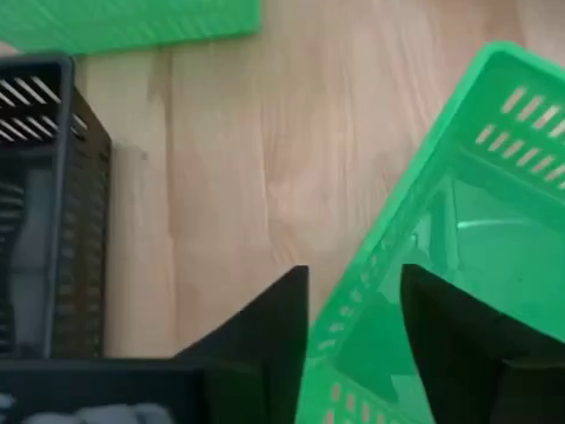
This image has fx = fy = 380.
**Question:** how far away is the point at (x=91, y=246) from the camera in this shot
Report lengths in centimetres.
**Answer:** Close to 16.9 centimetres.

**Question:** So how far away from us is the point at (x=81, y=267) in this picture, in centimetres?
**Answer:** About 15.9 centimetres.

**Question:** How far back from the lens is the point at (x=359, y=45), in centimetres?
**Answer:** Roughly 19.3 centimetres.

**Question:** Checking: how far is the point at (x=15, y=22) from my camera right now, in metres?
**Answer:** Estimated at 0.180 metres.

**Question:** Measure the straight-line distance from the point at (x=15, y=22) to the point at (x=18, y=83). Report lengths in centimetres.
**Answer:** 3.9 centimetres or so.

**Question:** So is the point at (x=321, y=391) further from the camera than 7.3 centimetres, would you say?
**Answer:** Yes.

